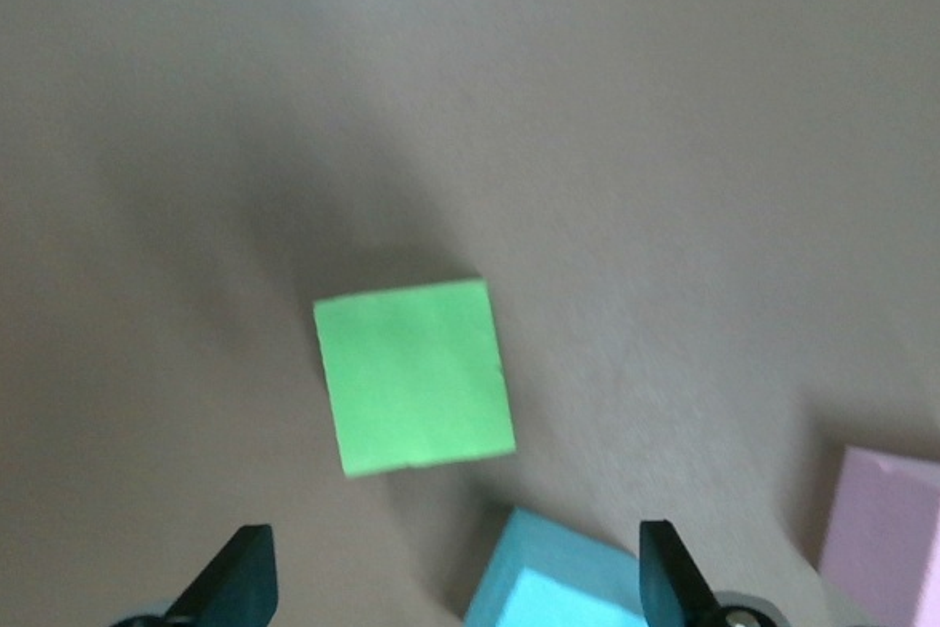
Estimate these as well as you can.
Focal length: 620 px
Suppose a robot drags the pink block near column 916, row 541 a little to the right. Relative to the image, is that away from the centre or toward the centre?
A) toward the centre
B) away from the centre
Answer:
B
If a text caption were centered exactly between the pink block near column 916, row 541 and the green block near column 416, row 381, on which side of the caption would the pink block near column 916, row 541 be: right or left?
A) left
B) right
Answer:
B
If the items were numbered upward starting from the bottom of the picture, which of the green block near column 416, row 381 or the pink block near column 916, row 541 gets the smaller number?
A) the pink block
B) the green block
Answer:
A
